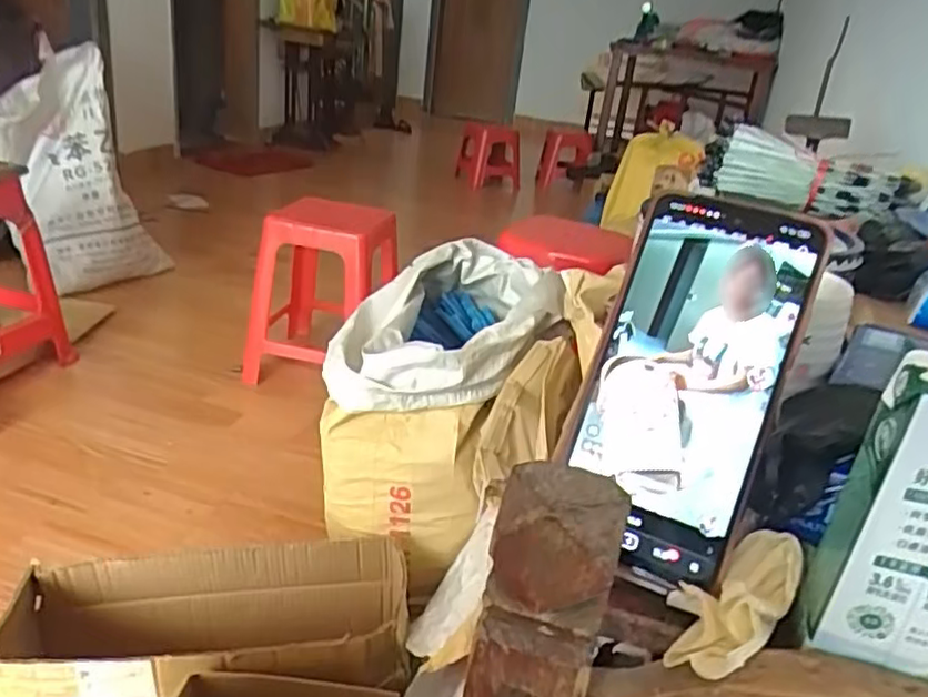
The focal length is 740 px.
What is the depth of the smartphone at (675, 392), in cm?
32.0
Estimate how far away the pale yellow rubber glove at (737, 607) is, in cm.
29.4
